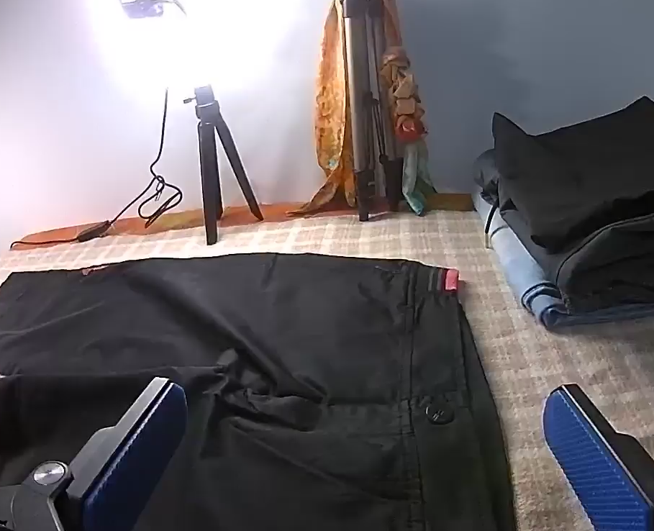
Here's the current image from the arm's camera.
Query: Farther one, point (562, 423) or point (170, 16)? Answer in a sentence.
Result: Seen from the camera, of point (562, 423) and point (170, 16) the further one is point (170, 16).
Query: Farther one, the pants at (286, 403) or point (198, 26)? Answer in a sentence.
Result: Seen from the camera, of the pants at (286, 403) and point (198, 26) the further one is point (198, 26).
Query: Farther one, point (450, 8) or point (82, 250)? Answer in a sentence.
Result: Seen from the camera, of point (450, 8) and point (82, 250) the further one is point (82, 250).
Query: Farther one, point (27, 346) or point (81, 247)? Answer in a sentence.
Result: Seen from the camera, of point (27, 346) and point (81, 247) the further one is point (81, 247).
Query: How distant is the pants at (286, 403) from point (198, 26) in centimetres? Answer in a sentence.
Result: A string stretched from point (198, 26) to the pants at (286, 403) would measure 47.0cm.
